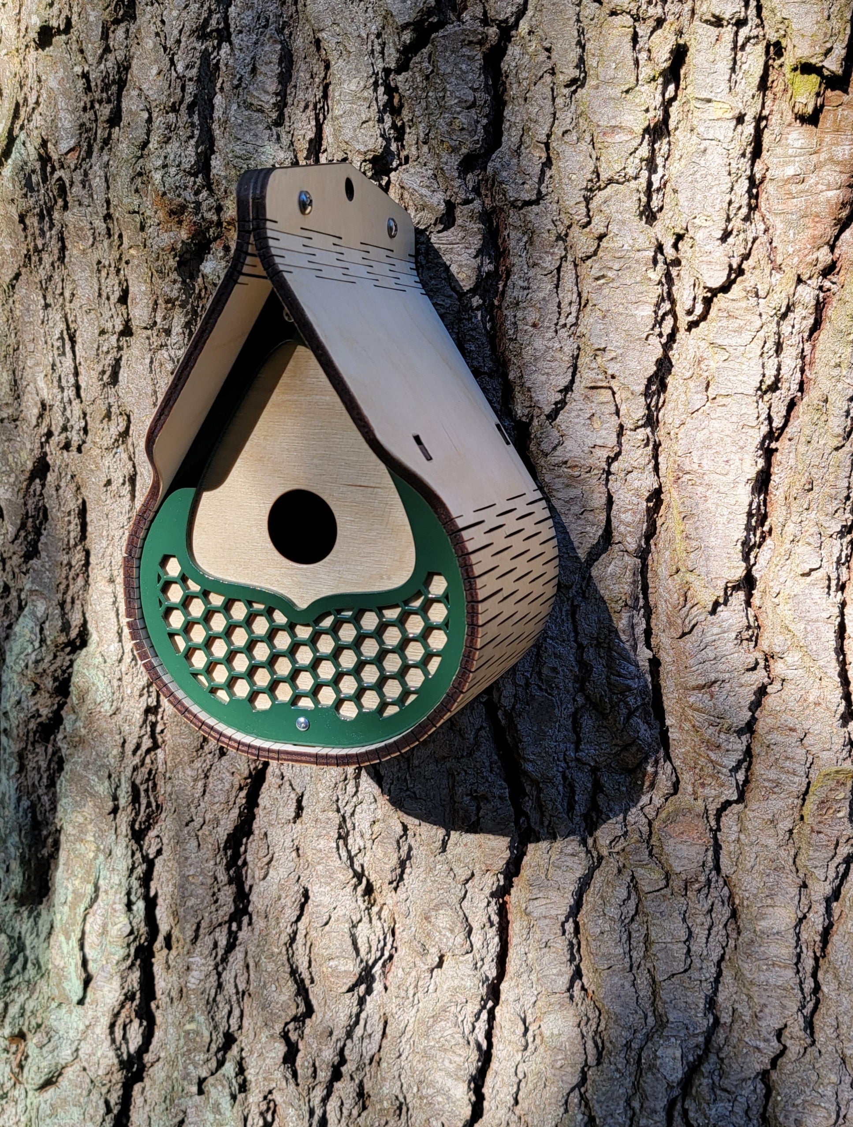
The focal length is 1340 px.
Q: Is the green front panel at (309,645) farther from the camera than the point at (99,880), or is it the other way around?
A: the point at (99,880)
Q: What's the depth of the birdhouse at (328,494) in this frame?
A: approx. 58.7 cm
Q: Measure how far the green front panel at (309,645) and the birdhouse at (328,494) are from each other.
A: approx. 6.7 cm
Q: Is the point at (677,968) less than 200 cm away from where the picture was taken?
A: yes
Q: Camera distance of the point at (626,139)?
A: approx. 66.1 cm
Q: The point at (741,845) is how far from the camera?
A: approx. 69.9 cm
Q: What's the as-the-crow-flies distance from the point at (741,845) to the point at (677,968)?
A: approx. 7.5 cm
